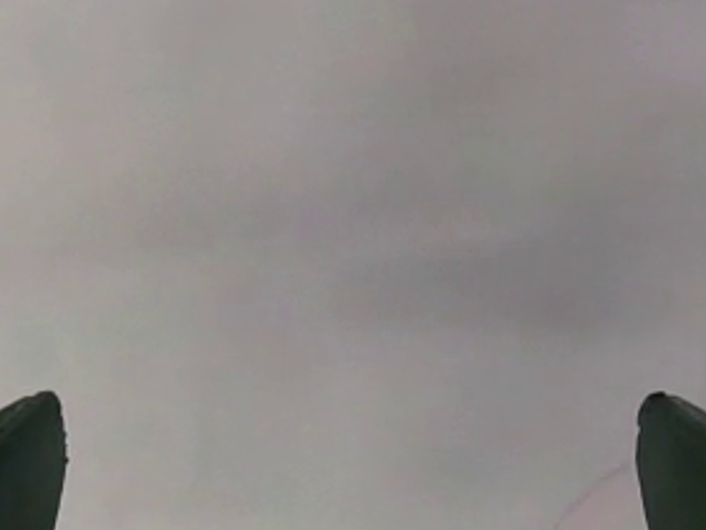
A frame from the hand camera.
From the viewpoint of this photo, the point at (271, 518) is 24.1 centimeters away.
Looking through the camera, the point at (606, 354) is about 21.5 centimeters away.
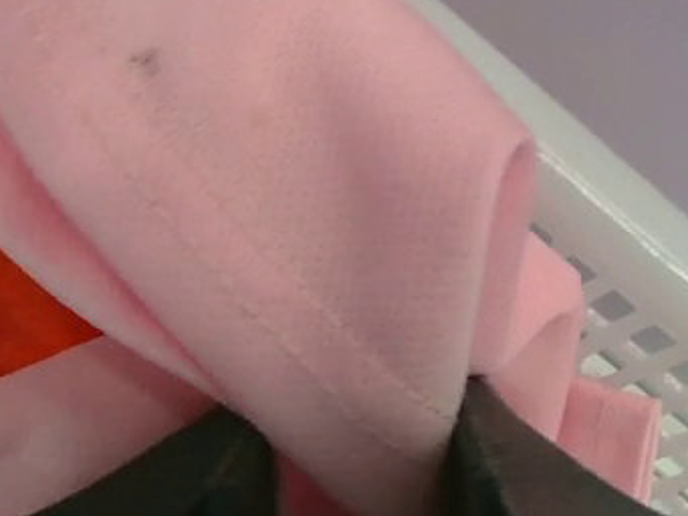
From the viewpoint of this photo, the point at (541, 496) is 8.0 centimeters away.
Looking through the camera, the point at (277, 275) is about 10.2 centimeters away.
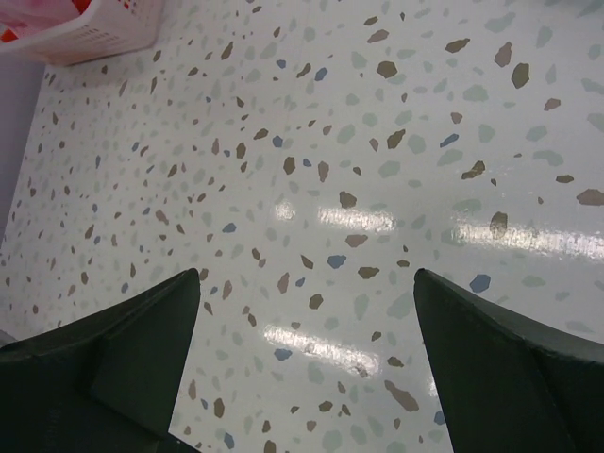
From the viewpoint of this photo, the point at (224, 277) is 40.0 centimeters away.
Looking through the camera, the point at (538, 343) is about 7.4 centimeters away.
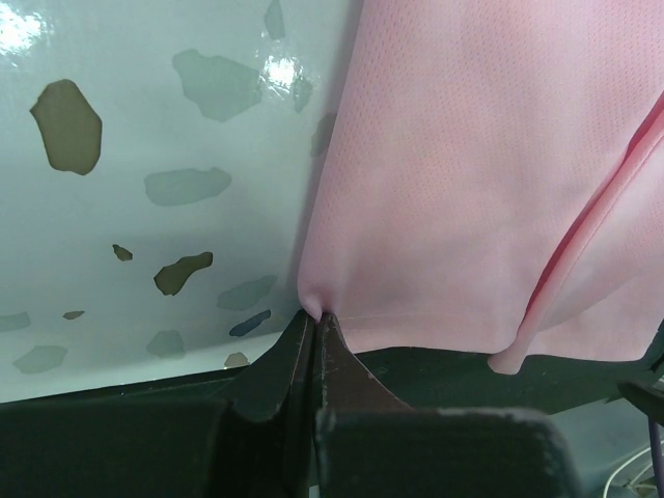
From the viewpoint of this photo, the point at (126, 377) is 13.6 centimeters away.
Looking through the camera, the point at (501, 100) is about 12.0 centimeters away.
